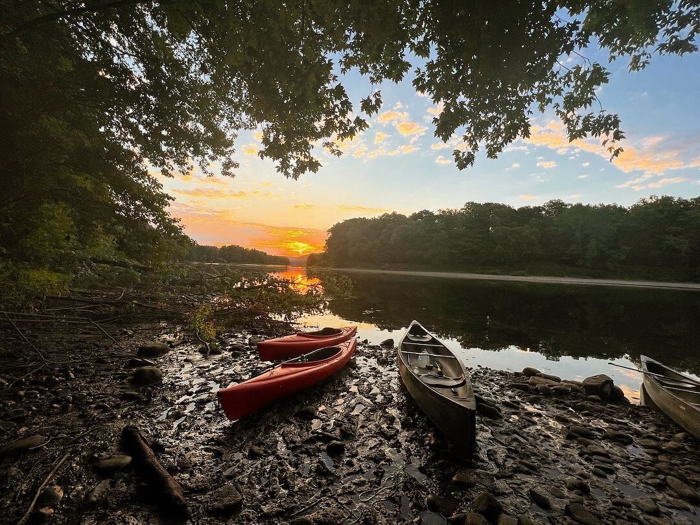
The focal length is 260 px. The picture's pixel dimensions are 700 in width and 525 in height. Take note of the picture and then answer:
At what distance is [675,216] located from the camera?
60469 mm

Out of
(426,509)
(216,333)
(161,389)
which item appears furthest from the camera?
(216,333)

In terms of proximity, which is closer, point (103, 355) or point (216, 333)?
point (103, 355)

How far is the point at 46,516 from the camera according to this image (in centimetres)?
292

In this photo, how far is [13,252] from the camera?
852 centimetres

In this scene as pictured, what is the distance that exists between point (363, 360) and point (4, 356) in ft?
32.6

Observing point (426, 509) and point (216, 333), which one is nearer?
point (426, 509)

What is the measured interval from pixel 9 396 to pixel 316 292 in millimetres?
17753

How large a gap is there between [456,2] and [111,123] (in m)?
11.0

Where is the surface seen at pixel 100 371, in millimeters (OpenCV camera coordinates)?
(-6576, 2857, 6762)

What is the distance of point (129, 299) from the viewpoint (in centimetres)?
1298

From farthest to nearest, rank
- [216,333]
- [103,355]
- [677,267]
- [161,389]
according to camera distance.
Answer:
1. [677,267]
2. [216,333]
3. [103,355]
4. [161,389]

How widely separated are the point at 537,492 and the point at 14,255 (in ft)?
50.1

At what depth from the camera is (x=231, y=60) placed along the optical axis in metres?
5.26

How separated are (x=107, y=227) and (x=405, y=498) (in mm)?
11178

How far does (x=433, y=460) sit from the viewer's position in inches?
176

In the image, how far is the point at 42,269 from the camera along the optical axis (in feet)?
32.7

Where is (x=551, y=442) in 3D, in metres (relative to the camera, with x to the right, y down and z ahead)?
(4.07, 3.64, 5.20)

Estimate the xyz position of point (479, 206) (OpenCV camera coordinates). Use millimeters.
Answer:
(37432, -16230, 74375)

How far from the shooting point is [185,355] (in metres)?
8.53

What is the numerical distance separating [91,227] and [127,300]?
5271mm

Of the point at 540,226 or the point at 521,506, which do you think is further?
the point at 540,226

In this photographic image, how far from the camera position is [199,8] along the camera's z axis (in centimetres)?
480
